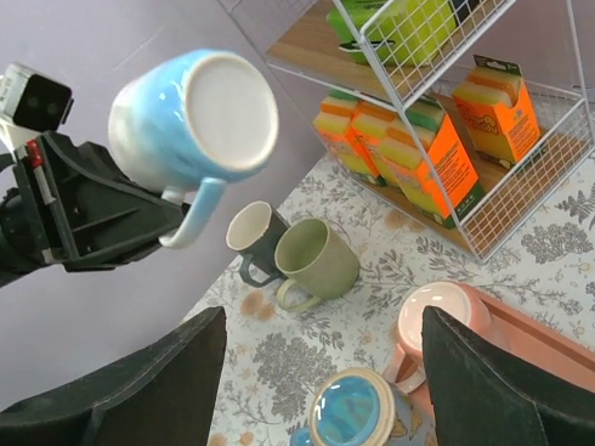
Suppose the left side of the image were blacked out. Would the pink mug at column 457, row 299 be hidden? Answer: no
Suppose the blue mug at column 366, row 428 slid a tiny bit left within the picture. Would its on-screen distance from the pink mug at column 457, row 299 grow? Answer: yes
